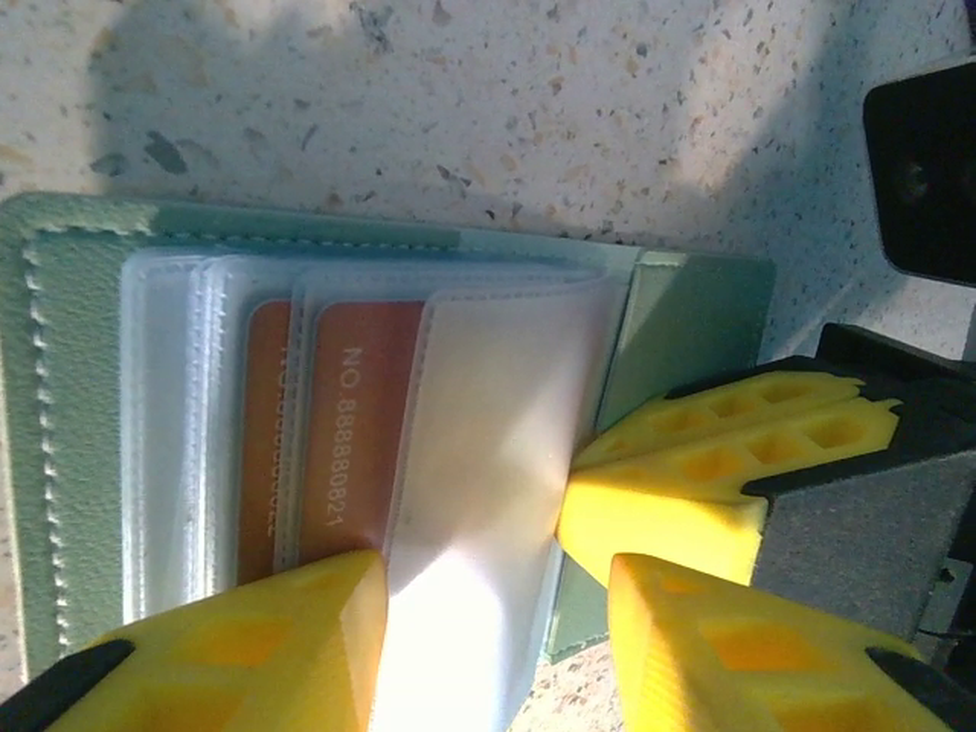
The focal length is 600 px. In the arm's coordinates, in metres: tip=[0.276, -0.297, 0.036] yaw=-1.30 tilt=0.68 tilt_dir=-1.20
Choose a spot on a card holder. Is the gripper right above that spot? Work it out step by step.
Card holder: at (77, 397)
Where the gripper would land: (451, 541)
Offset right in the picture ≈ -0.046 m
Offset up in the picture ≈ 0.037 m
Picture right, in the arm's axes = (cos(yaw), sin(yaw)) = (cos(-1.30), sin(-1.30)) = (0.267, -0.964)
Picture up, in the arm's axes = (-sin(yaw), cos(yaw)) = (0.964, 0.267)
Move = offset right · picture right + offset up · picture up = -0.046 · (0.267, -0.964) + 0.037 · (0.964, 0.267) = (0.023, 0.054) m
Target = tip + move = (0.276, -0.297) + (0.023, 0.054) = (0.299, -0.243) m
Length of the move = √(0.023² + 0.054²) = 0.059 m
Lined up (within 0.02 m)? 0.059 ≥ 0.02, so no
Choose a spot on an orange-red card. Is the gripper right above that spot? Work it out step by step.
Orange-red card: at (359, 427)
Where the gripper would land: (451, 541)
Offset right in the picture ≈ -0.015 m
Offset up in the picture ≈ 0.028 m
Picture right, in the arm's axes = (cos(yaw), sin(yaw)) = (cos(-1.30), sin(-1.30)) = (0.267, -0.964)
Picture up, in the arm's axes = (-sin(yaw), cos(yaw)) = (0.964, 0.267)
Move = offset right · picture right + offset up · picture up = -0.015 · (0.267, -0.964) + 0.028 · (0.964, 0.267) = (0.023, 0.022) m
Target = tip + move = (0.276, -0.297) + (0.023, 0.022) = (0.299, -0.275) m
Length of the move = √(0.023² + 0.022²) = 0.032 m
Lined up (within 0.02 m)? 0.032 ≥ 0.02, so no
